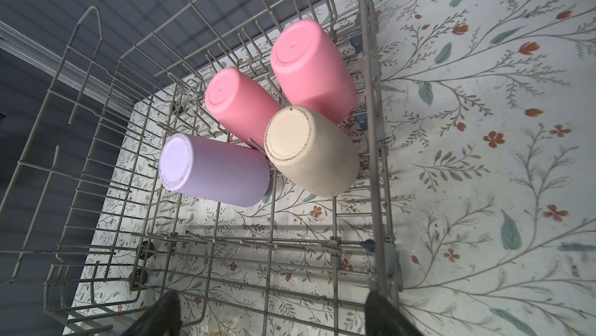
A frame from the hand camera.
**If the gripper moves 120 mm in the direction it points, is it still short of the mug @ (308,67), or not?
a) No
b) Yes**
b) Yes

**Verify: TCP axis passes within 50 mm of the mug @ (308,67).
a) Yes
b) No**
b) No

**the beige cup @ (311,151) relative to the jaws, all three axes please
a) 34 mm to the right / 22 mm up / 109 mm forward
b) 34 mm to the right / 22 mm down / 109 mm forward
c) 34 mm to the left / 22 mm up / 109 mm forward
d) 34 mm to the left / 22 mm down / 109 mm forward**
a) 34 mm to the right / 22 mm up / 109 mm forward

**Let me know if the lilac cup @ (210,169) or the dish rack @ (151,252) is nearer to the fingertips.
a) the lilac cup
b) the dish rack**
a) the lilac cup

